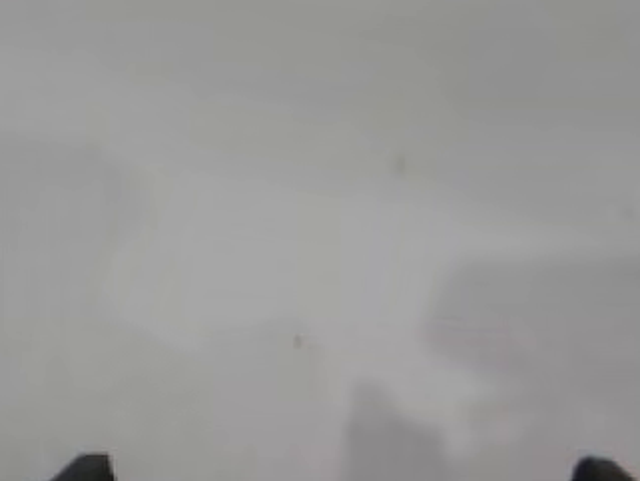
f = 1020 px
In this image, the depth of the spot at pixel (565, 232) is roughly 23cm.
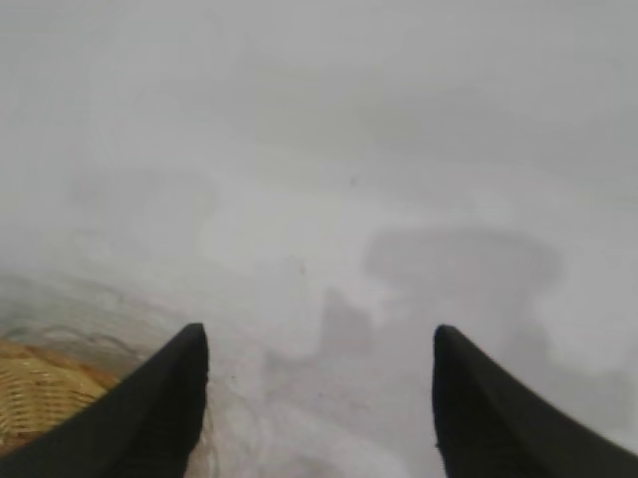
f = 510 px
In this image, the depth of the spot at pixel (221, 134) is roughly 27cm.
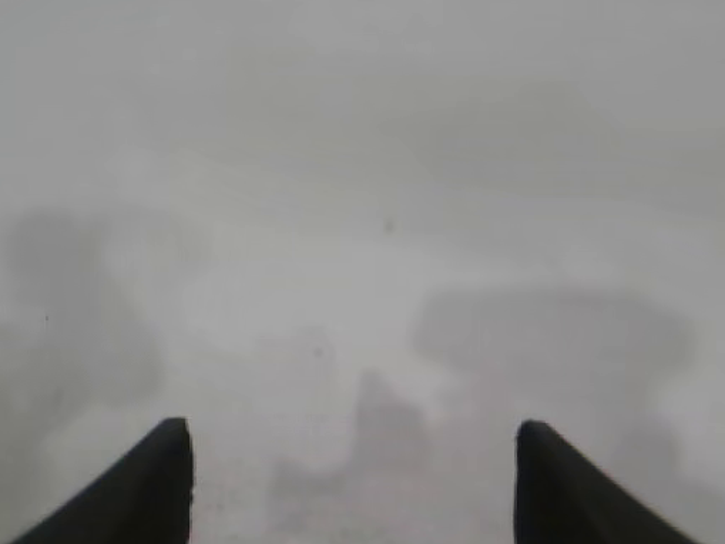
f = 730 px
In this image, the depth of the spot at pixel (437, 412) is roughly 23cm.
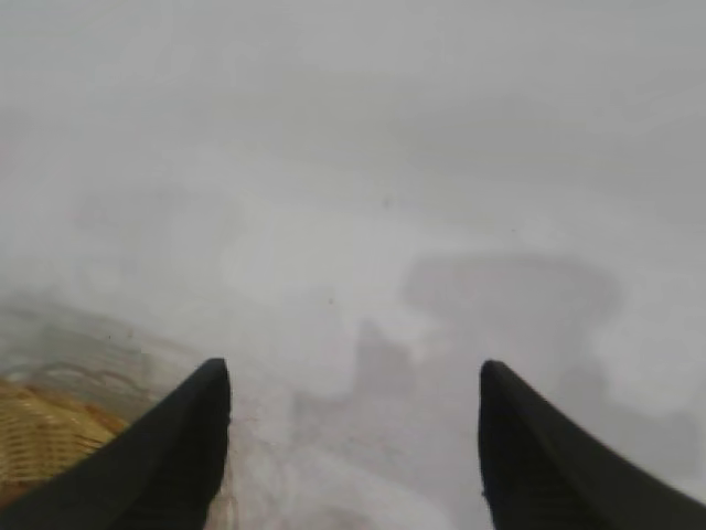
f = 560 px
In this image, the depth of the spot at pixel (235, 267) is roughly 26cm.
